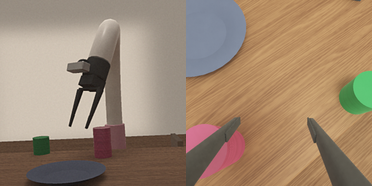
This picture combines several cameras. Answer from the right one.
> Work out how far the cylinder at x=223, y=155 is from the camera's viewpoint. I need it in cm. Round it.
14 cm
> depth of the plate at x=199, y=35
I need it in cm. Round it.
26 cm
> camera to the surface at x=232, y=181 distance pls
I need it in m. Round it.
0.21 m
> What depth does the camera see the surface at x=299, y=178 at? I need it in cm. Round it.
82 cm
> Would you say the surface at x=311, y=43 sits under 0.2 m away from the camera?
no
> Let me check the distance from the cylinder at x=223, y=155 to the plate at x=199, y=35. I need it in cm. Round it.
21 cm
